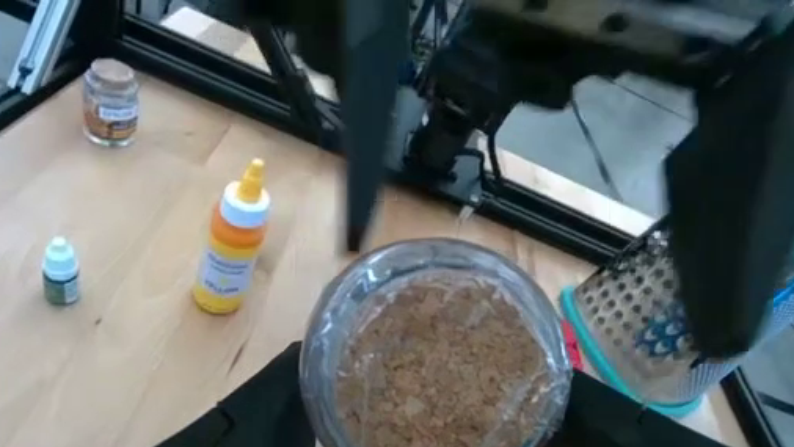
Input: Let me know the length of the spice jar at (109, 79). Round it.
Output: Around 7 centimeters.
